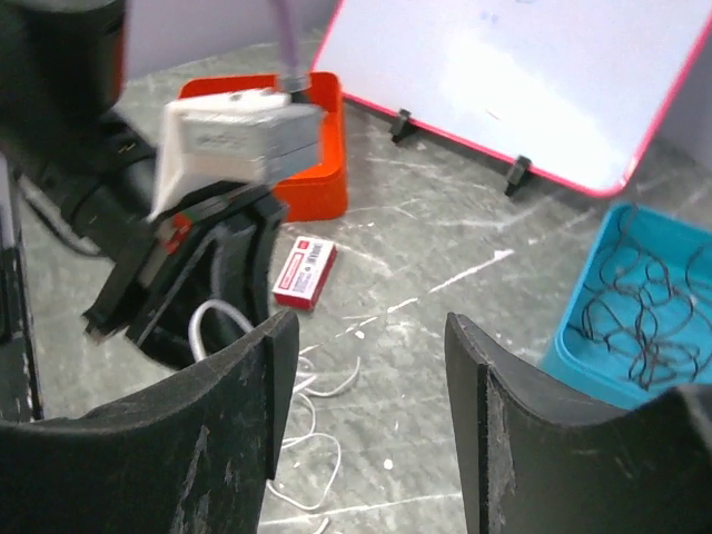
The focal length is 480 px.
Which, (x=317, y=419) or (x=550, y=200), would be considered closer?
(x=317, y=419)

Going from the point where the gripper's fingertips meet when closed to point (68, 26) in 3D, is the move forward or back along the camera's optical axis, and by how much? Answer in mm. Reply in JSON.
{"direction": "forward", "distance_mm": 29}

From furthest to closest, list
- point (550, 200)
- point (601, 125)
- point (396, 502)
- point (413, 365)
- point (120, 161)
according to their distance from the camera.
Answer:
point (550, 200) → point (601, 125) → point (413, 365) → point (396, 502) → point (120, 161)

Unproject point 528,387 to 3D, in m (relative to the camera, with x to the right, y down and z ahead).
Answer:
(0.031, 0.021, 0.083)

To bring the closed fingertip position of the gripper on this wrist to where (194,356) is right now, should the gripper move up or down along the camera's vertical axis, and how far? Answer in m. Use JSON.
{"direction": "down", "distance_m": 0.030}

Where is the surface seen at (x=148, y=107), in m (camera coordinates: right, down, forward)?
(-0.271, -0.209, 0.648)

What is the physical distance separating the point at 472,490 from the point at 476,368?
2.7 centimetres

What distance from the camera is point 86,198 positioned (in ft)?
0.759

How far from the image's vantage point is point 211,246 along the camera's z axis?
0.216 metres

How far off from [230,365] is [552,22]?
52.6cm

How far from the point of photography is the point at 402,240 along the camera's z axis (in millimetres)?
489

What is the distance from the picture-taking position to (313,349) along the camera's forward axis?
422 millimetres

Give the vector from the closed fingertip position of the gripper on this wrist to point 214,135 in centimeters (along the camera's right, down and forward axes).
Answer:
(-5.7, -6.6, 3.1)

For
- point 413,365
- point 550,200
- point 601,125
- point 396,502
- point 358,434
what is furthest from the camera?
point 550,200

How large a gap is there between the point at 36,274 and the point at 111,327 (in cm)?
31.2

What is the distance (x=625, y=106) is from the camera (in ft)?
1.462

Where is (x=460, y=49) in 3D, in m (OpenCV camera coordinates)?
(0.118, -0.246, 0.536)

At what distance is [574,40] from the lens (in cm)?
47.5

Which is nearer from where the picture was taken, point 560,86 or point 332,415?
point 332,415

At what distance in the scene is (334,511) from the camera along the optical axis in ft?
1.130

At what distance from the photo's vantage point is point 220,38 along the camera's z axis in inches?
28.28

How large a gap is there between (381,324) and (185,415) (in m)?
0.360

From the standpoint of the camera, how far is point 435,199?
1.708 ft

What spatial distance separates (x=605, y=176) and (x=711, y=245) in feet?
0.363

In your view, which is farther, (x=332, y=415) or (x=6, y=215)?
(x=6, y=215)

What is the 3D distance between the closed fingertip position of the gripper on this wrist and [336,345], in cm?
27.9

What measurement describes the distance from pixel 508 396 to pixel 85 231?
22.6 cm
